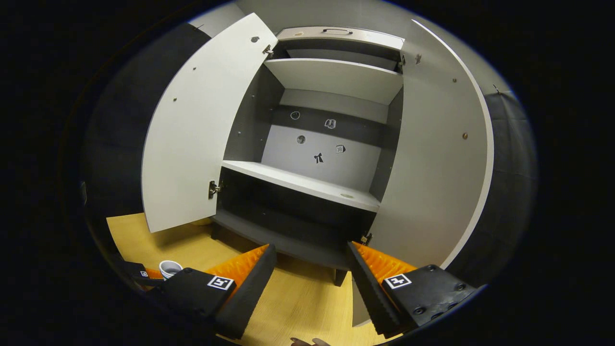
Input: How much further away from here is the spot at pixel (346, 207) than the spot at pixel (212, 87)?
A) 364 mm
B) 558 mm
C) 237 mm
D) 856 mm
Output: A)
Input: How far into the scene is the spot at pixel (365, 157), counting from the camera?
A) 570 mm
B) 366 mm
C) 886 mm
Output: A)
Input: If you stretched a string from the spot at pixel (212, 87) straight to the spot at pixel (286, 170), how long would it be?
A) 466 mm
B) 936 mm
C) 1879 mm
D) 232 mm
Output: A)
Input: From the camera's point of view, which is nearer: the spot at pixel (286, 170) or the spot at pixel (337, 239)?
A) the spot at pixel (337, 239)
B) the spot at pixel (286, 170)
Output: A)
Input: The spot at pixel (312, 96) to the spot at pixel (337, 239), how far?
A) 445 mm
B) 285 mm
C) 697 mm
Output: C)
Input: What is the distance between the camera and the spot at pixel (211, 261)?
A) 201 mm
B) 768 mm
C) 103 mm
D) 393 mm
Output: D)
